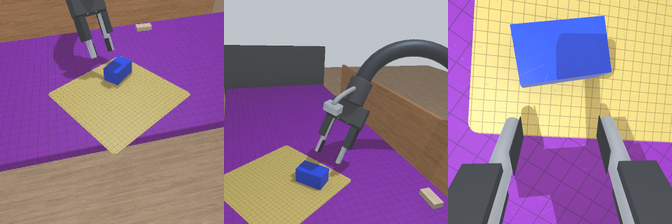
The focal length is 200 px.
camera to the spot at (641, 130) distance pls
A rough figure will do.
240 millimeters
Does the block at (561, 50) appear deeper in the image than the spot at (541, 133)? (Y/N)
N
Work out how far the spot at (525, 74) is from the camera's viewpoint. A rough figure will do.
172 millimeters
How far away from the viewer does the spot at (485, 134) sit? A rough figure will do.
215 millimeters
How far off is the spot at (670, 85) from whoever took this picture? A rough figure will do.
241 millimeters
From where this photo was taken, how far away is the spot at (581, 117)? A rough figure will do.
228 millimeters
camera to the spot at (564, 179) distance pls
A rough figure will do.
231 millimeters
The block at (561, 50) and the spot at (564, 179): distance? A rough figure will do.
146 millimeters
